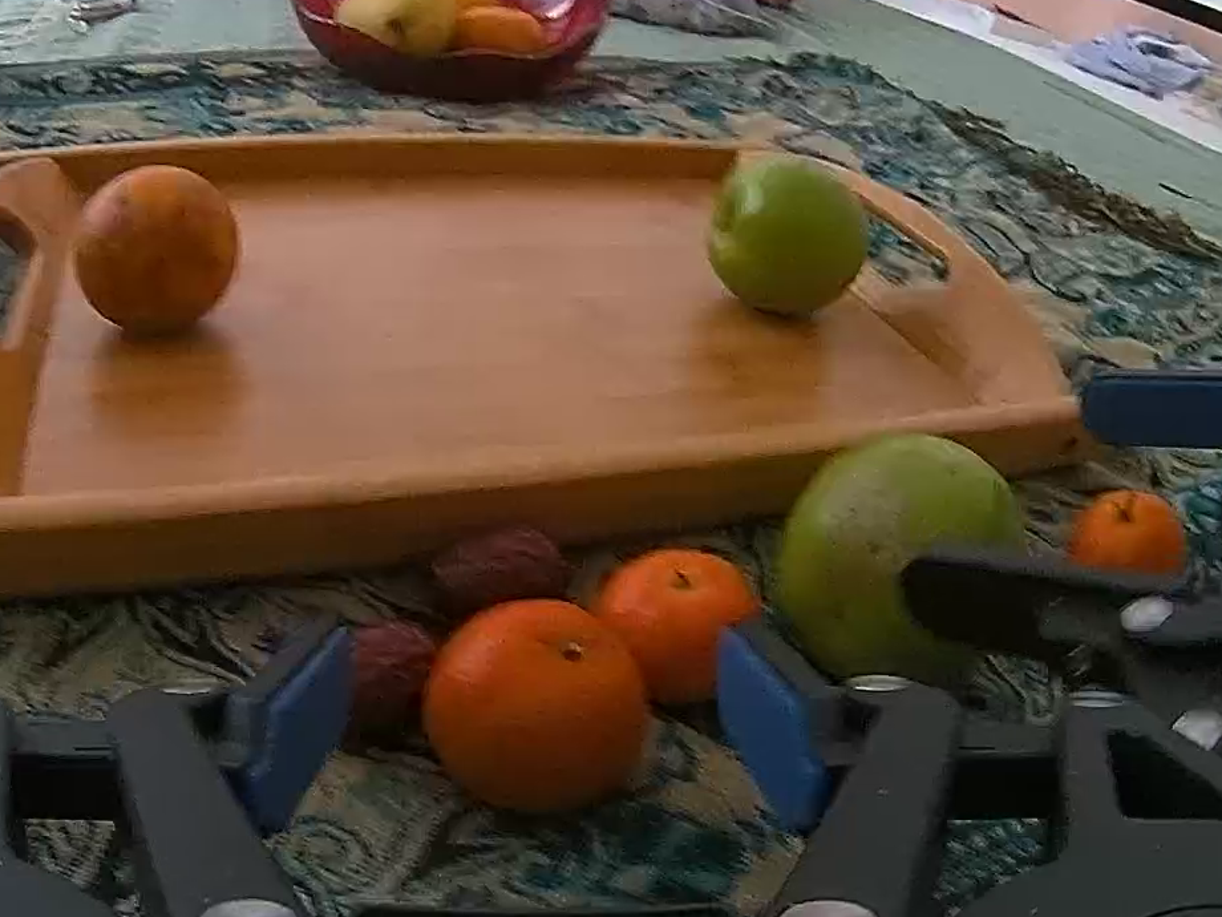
**Question:** Kindly provide the distance between the tray near <417, 477> and the tangerine near <537, 703>.
A: 6.8 centimeters B: 3.5 centimeters
**Answer:** A

**Question:** How wide do my fingers need to spread to hold the tangerine near <537, 703>?
A: 3.0 centimeters B: 4.2 centimeters
**Answer:** B

**Question:** For this image, determine the depth of the tray near <417, 477>.
A: 47.1 centimeters B: 21.7 centimeters C: 221.4 centimeters D: 102.1 centimeters
**Answer:** B

**Question:** So how far away from us is the tangerine near <537, 703> in this picture?
A: 16.6 centimeters B: 8.2 centimeters
**Answer:** A

